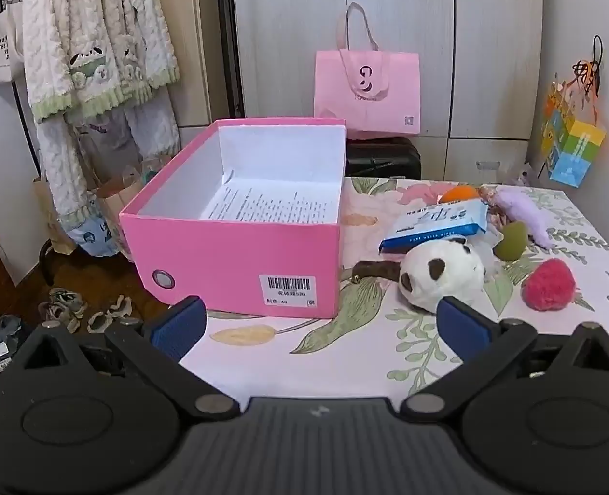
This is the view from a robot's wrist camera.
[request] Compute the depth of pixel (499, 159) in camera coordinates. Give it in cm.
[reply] 117.7 cm.
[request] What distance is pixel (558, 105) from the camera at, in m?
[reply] 0.764 m.
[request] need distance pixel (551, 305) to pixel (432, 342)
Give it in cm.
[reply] 14.2 cm.
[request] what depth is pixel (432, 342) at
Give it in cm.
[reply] 30.9 cm.
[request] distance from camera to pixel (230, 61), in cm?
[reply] 108.9 cm.
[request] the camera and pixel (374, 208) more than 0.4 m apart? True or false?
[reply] True.
